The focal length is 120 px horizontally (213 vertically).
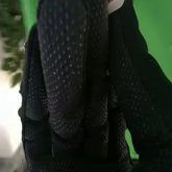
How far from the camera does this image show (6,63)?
2529 millimetres

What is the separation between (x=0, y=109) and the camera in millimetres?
2608

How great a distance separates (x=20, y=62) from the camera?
106.41 inches

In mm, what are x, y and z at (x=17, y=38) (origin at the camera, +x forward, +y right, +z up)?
(2610, -1596, 627)

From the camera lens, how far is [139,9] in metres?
1.039

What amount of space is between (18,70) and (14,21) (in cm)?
63.1

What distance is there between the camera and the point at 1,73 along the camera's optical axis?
2.487m

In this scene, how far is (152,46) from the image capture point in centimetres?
108.9

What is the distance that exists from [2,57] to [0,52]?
0.238 feet

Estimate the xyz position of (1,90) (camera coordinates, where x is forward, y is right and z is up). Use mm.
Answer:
(2503, -1916, -52)

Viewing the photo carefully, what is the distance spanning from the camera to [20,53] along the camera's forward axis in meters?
2.684

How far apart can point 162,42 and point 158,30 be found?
0.065 m

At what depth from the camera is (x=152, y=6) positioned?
1.024m

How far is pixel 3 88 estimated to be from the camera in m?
2.536

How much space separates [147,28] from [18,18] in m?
2.636

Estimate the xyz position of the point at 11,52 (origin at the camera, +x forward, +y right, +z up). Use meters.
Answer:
(2.573, -1.702, 0.433)
